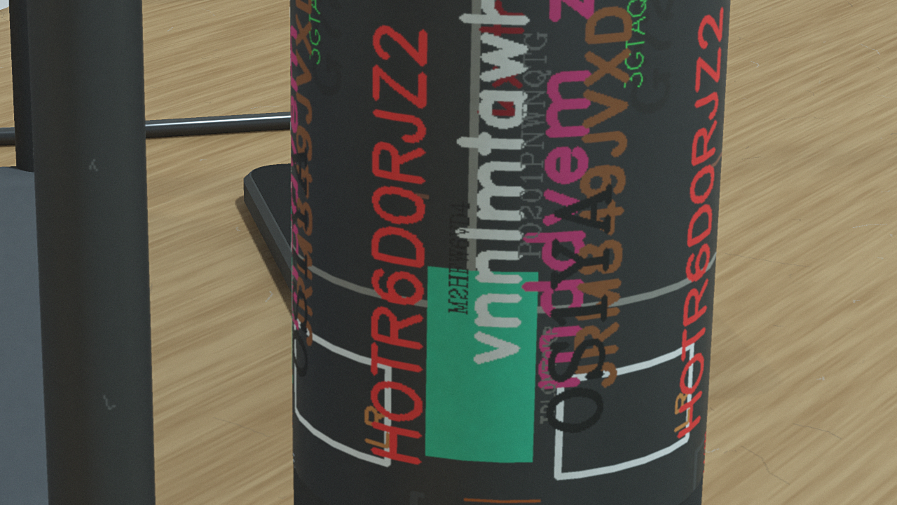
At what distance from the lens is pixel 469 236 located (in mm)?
292

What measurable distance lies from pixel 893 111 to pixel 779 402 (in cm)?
24.1

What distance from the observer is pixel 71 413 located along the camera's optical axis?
0.270 meters

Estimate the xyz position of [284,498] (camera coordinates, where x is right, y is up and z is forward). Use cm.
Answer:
(-3.0, -4.5, 41.3)

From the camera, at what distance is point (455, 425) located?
0.301 meters

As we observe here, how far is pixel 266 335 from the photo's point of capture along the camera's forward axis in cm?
49.2

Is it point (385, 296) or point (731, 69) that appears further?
point (731, 69)

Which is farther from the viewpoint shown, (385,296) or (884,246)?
(884,246)

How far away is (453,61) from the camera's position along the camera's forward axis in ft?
0.936

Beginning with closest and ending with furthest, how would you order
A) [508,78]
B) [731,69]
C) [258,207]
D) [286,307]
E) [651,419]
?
1. [508,78]
2. [651,419]
3. [286,307]
4. [258,207]
5. [731,69]

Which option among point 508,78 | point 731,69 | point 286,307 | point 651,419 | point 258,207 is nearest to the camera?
point 508,78

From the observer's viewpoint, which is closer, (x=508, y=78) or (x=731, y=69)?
(x=508, y=78)

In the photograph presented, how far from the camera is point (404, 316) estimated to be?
29.9 cm

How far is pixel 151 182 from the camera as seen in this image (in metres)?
0.599

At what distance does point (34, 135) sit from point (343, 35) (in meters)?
0.048

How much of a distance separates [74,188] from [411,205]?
0.050 m

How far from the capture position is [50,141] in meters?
0.260

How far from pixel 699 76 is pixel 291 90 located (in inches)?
2.20

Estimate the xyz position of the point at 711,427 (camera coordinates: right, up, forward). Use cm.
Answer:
(5.2, -3.4, 44.8)

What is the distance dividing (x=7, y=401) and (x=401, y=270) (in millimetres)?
161

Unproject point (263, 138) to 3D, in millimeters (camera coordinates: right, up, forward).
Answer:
(-52, 32, 641)

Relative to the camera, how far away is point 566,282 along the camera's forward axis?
29.5cm

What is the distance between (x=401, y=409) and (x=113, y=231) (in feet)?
0.185
